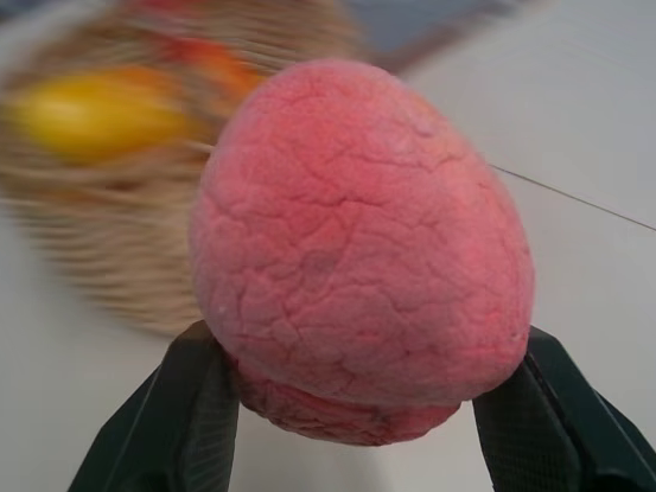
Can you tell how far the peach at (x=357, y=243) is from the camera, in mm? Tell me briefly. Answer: The peach at (x=357, y=243) appears at a camera distance of 61 mm.
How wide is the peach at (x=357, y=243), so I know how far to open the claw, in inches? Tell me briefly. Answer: In reality, the peach at (x=357, y=243) is 2 in wide.
